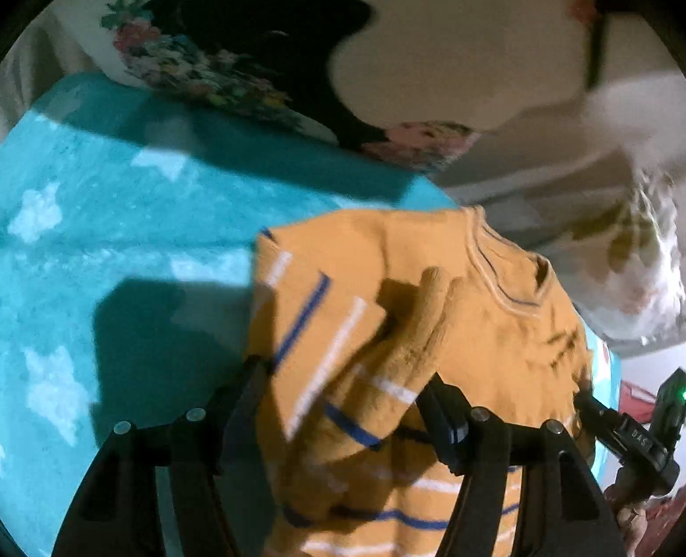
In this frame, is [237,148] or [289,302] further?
[237,148]

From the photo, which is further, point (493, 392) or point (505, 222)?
point (505, 222)

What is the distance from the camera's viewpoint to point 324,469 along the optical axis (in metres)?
0.088

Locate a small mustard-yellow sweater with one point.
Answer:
(474, 327)

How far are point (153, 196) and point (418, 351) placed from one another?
15.1 cm

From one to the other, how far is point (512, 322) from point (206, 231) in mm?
222

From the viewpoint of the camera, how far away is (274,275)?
0.114 m

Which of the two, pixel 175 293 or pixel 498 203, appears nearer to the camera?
pixel 175 293

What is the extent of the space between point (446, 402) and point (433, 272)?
0.053 metres

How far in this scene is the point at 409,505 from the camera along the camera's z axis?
8.6cm

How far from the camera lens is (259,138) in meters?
0.148

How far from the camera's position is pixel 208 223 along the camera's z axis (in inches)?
4.97

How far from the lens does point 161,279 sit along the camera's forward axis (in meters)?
0.108

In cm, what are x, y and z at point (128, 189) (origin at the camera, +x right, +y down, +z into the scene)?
(-12.0, -5.2, 11.2)

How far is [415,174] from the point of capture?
193 mm

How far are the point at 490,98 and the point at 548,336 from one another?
231 millimetres

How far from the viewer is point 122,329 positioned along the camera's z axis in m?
0.094

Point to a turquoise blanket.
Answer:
(99, 239)

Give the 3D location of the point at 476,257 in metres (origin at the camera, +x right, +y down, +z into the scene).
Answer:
(0.101, -0.017, 0.189)
